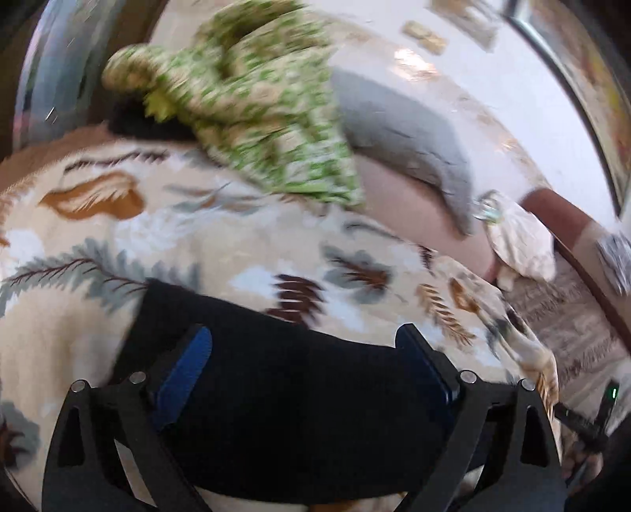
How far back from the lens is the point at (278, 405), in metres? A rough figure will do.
I'd estimate 0.14m.
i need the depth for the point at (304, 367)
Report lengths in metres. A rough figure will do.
Somewhere near 0.17m.
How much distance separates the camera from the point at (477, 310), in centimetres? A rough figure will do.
The depth is 45cm.
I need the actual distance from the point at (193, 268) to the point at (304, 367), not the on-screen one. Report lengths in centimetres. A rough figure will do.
Somewhere around 12cm.
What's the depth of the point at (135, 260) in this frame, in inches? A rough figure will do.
Approximately 7in.
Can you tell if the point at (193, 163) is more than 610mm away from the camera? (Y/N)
N
